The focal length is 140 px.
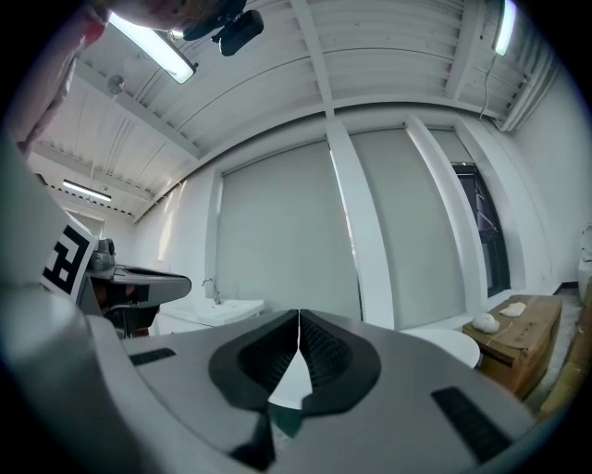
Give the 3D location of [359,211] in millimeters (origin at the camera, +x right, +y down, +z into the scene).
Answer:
(481, -232, 1058)

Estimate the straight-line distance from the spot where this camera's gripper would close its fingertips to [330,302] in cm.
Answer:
116.5

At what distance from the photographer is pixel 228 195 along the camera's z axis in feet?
5.667

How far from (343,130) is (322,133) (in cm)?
28.5

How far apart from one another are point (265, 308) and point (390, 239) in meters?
1.316

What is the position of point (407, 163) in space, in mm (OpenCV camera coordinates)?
(1126, -804, 1133)

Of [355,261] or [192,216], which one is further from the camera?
[192,216]

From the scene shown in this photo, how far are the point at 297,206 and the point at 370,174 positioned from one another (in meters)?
0.806

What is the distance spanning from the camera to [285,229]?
138.0cm

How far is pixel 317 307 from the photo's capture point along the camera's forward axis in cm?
115.0

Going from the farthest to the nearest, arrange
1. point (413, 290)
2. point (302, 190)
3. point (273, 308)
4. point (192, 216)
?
point (192, 216)
point (302, 190)
point (273, 308)
point (413, 290)

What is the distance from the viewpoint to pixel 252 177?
1660mm

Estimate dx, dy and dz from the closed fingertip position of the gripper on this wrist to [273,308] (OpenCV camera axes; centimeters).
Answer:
(-24.0, 59.9, 114.3)

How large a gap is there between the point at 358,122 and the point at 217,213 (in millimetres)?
2089

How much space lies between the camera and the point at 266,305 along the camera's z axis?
127.2 centimetres

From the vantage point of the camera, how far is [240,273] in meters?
1.423

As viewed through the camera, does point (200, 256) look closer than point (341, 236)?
No

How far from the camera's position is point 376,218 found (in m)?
1.005

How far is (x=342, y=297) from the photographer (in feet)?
3.661

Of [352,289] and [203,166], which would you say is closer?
[352,289]

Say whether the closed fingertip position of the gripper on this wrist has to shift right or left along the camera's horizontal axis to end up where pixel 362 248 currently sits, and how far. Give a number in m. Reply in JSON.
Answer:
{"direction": "right", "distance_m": 0.479}

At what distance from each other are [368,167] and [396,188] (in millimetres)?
352

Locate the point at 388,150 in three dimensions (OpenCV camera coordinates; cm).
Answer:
(97.7, -98.3, 121.7)

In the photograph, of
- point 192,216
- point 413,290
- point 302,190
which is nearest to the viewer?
point 413,290

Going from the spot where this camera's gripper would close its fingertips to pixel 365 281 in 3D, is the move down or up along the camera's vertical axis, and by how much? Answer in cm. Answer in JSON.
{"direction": "down", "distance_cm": 24.8}

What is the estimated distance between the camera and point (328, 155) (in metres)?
1.424

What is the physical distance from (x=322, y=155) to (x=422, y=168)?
43.41 inches
